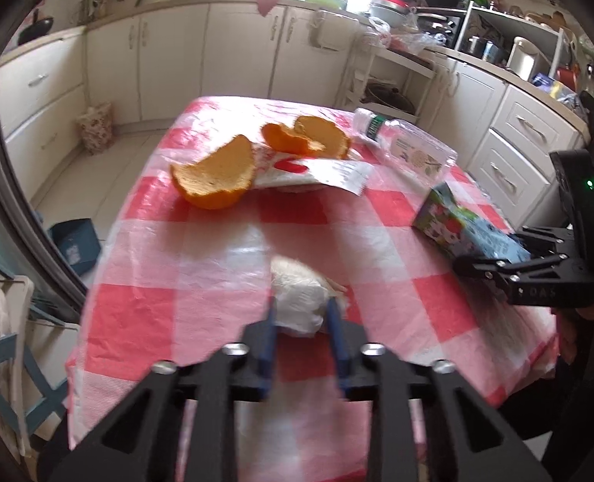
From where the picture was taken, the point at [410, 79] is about 98 cm away.
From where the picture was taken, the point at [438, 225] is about 19 cm away.
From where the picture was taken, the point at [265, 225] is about 17 cm away.
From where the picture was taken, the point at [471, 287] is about 17 cm away.
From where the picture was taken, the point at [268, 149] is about 19 cm away.
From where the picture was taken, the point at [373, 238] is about 19 cm away.
